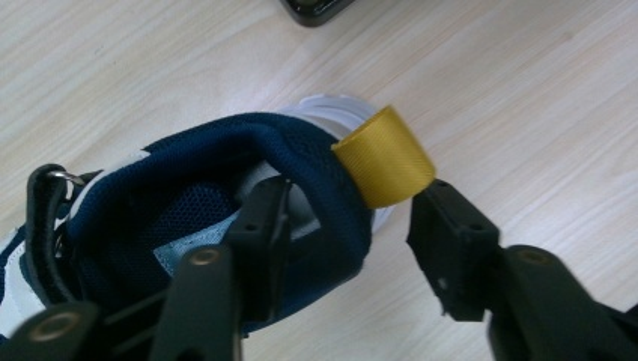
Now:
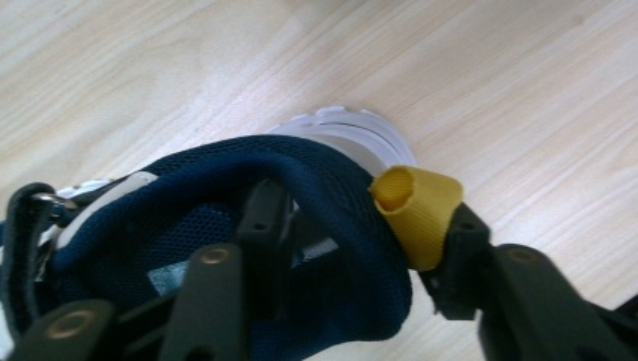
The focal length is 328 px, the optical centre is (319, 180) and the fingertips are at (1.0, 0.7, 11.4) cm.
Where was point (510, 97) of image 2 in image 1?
[507, 109]
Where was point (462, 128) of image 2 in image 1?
[463, 140]
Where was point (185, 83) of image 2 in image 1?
[206, 108]
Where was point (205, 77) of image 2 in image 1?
[224, 102]
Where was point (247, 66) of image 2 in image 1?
[261, 91]
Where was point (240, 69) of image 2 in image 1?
[254, 94]
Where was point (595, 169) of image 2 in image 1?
[594, 174]
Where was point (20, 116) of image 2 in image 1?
[64, 143]
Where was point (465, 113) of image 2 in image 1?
[465, 126]
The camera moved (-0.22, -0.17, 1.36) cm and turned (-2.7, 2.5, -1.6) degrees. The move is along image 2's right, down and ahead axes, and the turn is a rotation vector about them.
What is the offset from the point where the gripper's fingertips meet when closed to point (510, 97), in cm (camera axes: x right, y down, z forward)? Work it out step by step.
In image 1: (507, 109)
Lens distortion: small
Corrected for the turn = (507, 109) rotated by (2.7, -2.5, 1.6) degrees = (492, 100)
Shift in x = 492 - 510 = -18 px
Pixels from centre = 492 - 319 = 173 px
Depth = (focal length × move right - pixels from centre × move ahead) / shift = (328 × (-0.22) - 173 × 1.36) / (-18) = (-72.16 - 235.28) / (-18) = -307.44 / (-18) = 17.1 cm
Right of the camera ≈ 10.1 cm
Down from the camera ≈ -4.4 cm
Offset = (right, down, depth) - fingertips = (10.1, -4.4, 17.1) - (1.0, 0.7, 11.4) = (9.1, -5.1, 5.7) cm
Would the fingertips close on that exact spot? no
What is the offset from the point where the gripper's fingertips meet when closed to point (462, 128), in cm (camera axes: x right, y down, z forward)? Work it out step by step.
In image 1: (463, 140)
Lens distortion: small
Corrected for the turn = (463, 140) rotated by (2.7, -2.5, 1.6) degrees = (448, 129)
Shift in x = 448 - 462 = -14 px
Pixels from centre = 448 - 319 = 129 px
Depth = (focal length × move right - pixels from centre × move ahead) / shift = (328 × (-0.22) - 129 × 1.36) / (-14) = (-72.16 - 175.44) / (-14) = -247.6 / (-14) = 17.7 cm
Right of the camera = (x - centre x) × depth / focal length = (462 - 319) × 17.7 / 328 = 7.7 cm
Down from the camera = (y - centre y) × depth / focal length = (128 - 180) × 17.7 / 328 = -2.8 cm
Offset = (right, down, depth) - fingertips = (7.7, -2.8, 17.7) - (1.0, 0.7, 11.4) = (6.7, -3.5, 6.3) cm
Would the fingertips close on that exact spot? no
